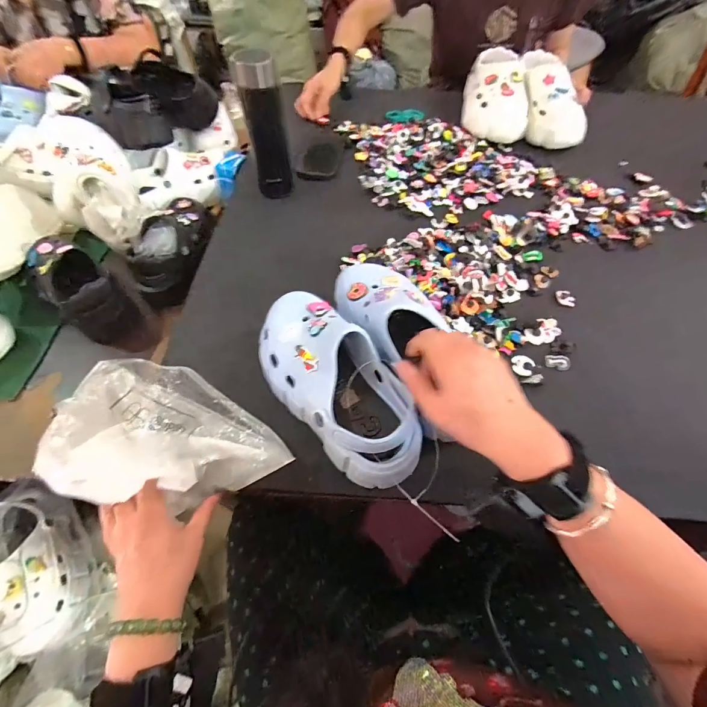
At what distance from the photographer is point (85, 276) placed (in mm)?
607

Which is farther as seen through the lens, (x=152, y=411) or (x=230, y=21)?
(x=230, y=21)

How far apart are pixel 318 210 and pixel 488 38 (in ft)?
2.27

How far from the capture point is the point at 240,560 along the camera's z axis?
514mm

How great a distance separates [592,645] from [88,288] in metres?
0.88

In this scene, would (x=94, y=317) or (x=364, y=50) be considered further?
(x=364, y=50)

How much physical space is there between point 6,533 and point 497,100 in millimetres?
1184

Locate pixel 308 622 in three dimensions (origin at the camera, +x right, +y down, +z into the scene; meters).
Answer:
(-0.059, 0.352, 0.468)

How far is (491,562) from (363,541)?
0.17 meters

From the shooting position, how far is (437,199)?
66.5 cm

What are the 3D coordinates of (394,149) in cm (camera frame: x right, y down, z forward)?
(8.4, -41.5, 72.8)

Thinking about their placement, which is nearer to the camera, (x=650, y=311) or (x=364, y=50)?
(x=650, y=311)

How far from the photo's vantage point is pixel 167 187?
0.74m

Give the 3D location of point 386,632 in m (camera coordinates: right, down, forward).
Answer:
(0.043, 0.357, 0.460)

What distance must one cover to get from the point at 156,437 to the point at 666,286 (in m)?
0.96

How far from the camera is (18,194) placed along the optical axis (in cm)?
68.2

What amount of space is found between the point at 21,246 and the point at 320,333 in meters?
0.62

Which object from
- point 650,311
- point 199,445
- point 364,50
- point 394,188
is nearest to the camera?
point 199,445

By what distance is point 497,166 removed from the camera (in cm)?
68.6

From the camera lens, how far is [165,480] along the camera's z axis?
35.9 centimetres

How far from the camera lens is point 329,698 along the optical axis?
1.375ft

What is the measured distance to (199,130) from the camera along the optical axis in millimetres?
833

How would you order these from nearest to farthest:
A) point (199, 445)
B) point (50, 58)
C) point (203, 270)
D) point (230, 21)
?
point (199, 445)
point (203, 270)
point (50, 58)
point (230, 21)
